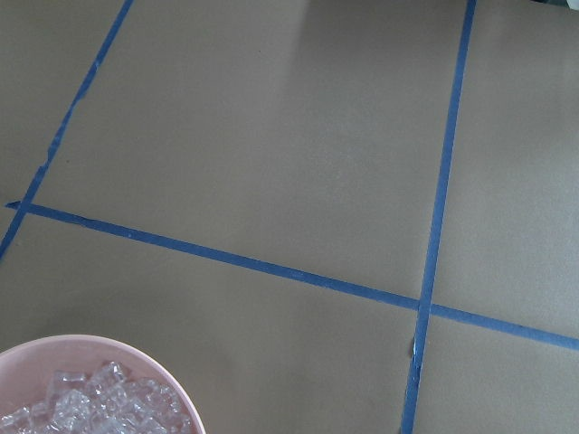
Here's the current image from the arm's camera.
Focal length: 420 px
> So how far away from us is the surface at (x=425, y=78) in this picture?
About 47.2 cm
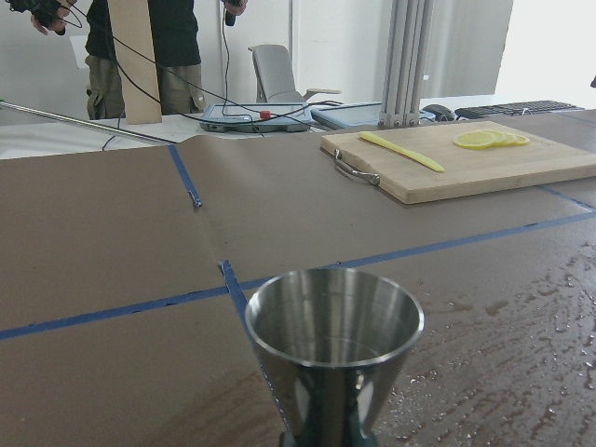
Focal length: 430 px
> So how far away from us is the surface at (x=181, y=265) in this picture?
About 35.7 cm
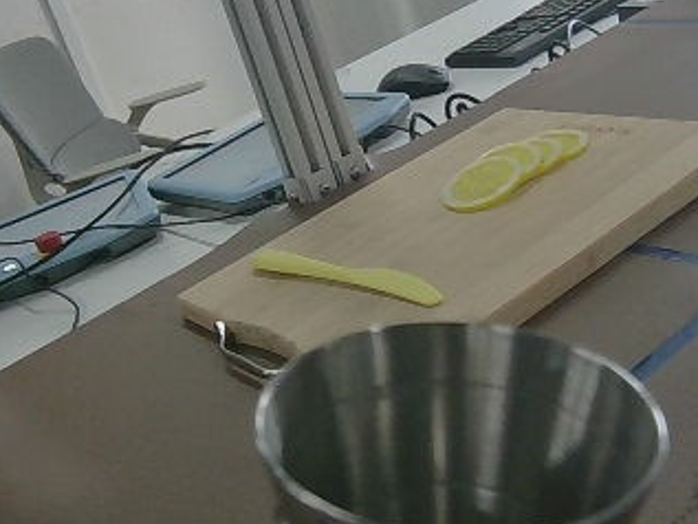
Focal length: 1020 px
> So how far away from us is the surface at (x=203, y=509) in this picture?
About 49.5 cm
